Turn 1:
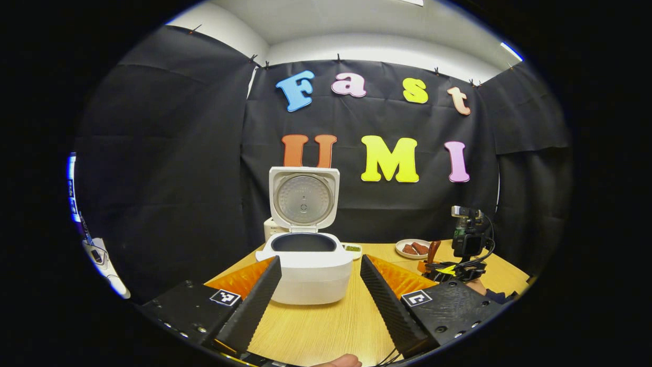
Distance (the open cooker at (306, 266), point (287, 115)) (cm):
93.4
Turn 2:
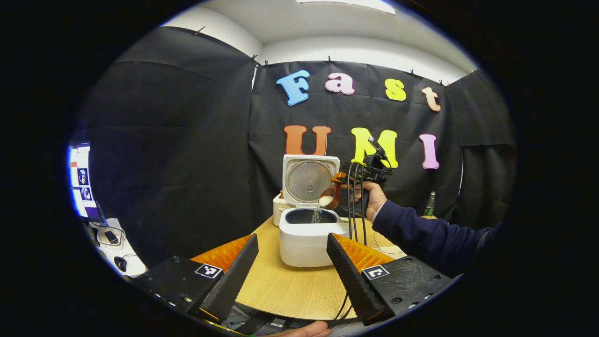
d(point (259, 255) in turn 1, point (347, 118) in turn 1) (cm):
87.6
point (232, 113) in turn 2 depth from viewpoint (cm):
81.4
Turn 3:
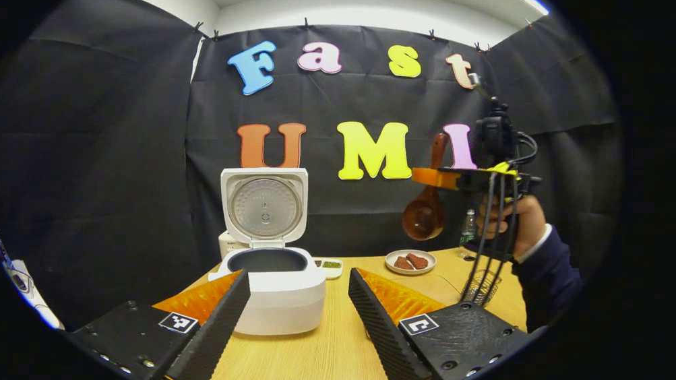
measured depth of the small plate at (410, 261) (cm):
69.8
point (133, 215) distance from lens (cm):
51.4
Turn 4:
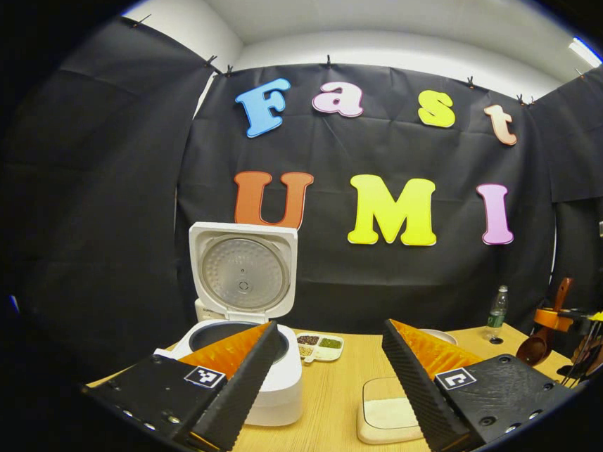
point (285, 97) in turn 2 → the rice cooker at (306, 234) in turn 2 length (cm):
100.7
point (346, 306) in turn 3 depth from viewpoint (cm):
45.4
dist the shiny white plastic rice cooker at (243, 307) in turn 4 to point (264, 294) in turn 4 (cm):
6.8
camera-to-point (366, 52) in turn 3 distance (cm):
86.0
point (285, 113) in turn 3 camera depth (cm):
88.0
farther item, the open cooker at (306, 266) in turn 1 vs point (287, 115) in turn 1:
point (287, 115) in turn 1
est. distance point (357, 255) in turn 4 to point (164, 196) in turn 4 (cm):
78.4
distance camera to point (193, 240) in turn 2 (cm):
59.1
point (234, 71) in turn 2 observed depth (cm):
74.3
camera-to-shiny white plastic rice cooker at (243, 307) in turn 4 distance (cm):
46.9
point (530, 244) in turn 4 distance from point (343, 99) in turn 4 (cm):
104.9
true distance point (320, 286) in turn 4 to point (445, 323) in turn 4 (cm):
52.7
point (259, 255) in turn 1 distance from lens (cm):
28.6
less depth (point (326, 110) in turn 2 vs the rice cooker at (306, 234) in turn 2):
rice cooker at (306, 234) in turn 2
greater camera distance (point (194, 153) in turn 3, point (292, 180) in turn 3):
point (194, 153) in turn 3
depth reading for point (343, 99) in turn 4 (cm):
80.2
